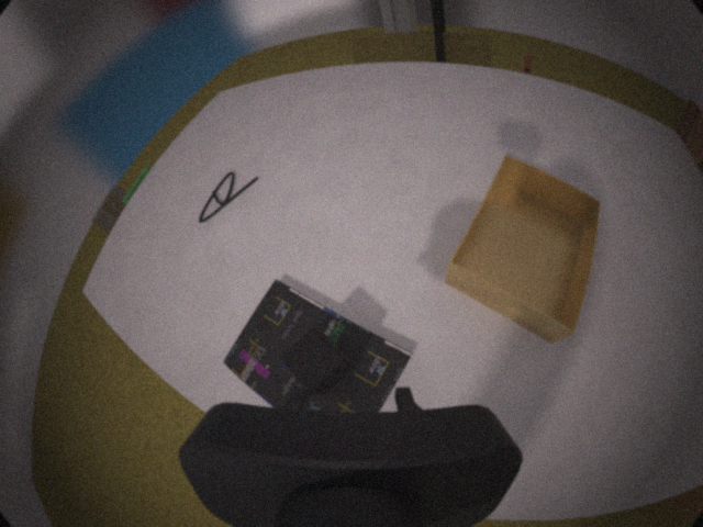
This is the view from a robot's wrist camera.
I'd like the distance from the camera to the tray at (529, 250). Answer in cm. 24.9 cm
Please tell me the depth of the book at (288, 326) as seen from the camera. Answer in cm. 26.7 cm
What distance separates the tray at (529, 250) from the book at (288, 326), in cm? 27.4 cm
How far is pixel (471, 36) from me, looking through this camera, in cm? 104.1 cm
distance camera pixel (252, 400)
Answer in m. 0.249 m
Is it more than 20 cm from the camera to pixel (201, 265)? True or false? true
